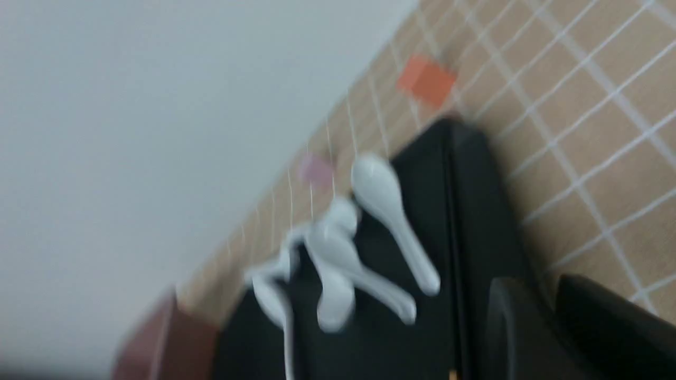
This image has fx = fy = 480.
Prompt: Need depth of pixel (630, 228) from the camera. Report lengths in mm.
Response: 263 millimetres

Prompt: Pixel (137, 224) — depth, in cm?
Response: 79.0 centimetres

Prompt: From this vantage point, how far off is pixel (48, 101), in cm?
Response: 62.0 centimetres

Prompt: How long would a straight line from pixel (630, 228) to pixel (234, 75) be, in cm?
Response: 51.1 centimetres

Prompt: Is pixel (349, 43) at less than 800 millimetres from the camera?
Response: Yes

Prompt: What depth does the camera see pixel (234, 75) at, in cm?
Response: 63.3 centimetres

